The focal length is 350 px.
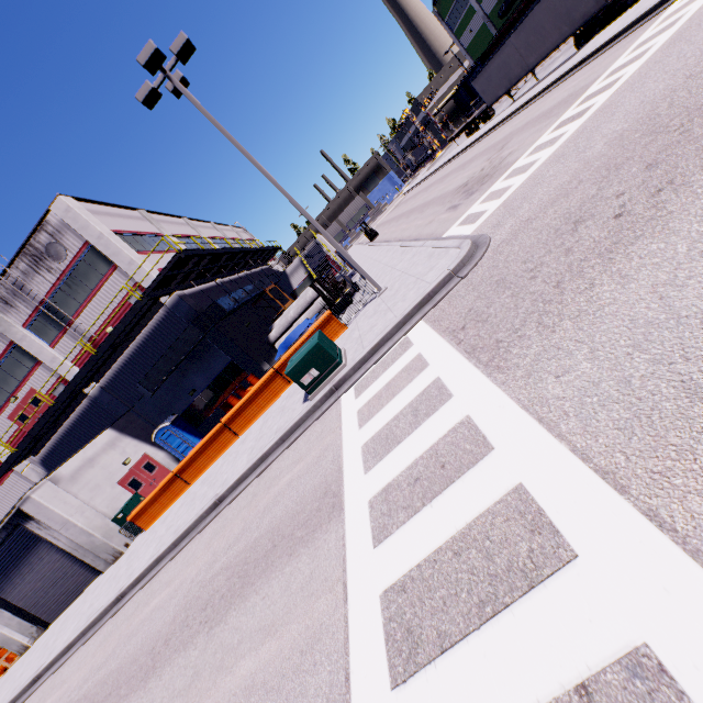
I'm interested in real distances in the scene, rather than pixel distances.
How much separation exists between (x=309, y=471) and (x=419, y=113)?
93253 mm

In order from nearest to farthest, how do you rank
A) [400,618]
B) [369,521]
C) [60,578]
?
[400,618]
[369,521]
[60,578]

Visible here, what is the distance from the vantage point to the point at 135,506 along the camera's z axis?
17125 mm

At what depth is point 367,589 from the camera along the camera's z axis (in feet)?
12.6

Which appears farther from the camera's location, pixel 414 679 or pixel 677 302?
pixel 677 302

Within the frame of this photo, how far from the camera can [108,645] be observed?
9.36m

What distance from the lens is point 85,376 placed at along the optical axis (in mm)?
18938

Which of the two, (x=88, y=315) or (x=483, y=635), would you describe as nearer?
(x=483, y=635)

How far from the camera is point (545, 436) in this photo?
137 inches

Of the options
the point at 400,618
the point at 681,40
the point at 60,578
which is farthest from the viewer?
the point at 60,578

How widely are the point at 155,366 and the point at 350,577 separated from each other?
20284 mm

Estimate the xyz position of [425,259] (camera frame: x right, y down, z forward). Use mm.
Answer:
(2470, -3056, 11711)

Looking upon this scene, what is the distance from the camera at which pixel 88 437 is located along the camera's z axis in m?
23.4

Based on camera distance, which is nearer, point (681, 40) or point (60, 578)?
point (681, 40)

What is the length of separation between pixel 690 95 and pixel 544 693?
30.1ft

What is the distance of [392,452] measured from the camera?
17.7ft

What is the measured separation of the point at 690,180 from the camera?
15.0ft

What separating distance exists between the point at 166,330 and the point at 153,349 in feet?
5.22

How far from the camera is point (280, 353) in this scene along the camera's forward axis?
2381cm

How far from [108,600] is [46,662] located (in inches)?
132

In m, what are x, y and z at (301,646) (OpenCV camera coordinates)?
(-0.57, 3.34, 3.98)

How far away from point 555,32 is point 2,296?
3610 centimetres

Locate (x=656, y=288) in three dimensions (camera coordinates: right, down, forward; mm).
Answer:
(3237, -671, 3732)
